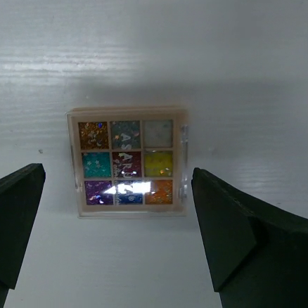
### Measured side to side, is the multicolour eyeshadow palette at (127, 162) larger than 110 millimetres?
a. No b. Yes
a. No

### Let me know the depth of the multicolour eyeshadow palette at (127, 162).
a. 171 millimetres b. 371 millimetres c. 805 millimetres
a. 171 millimetres

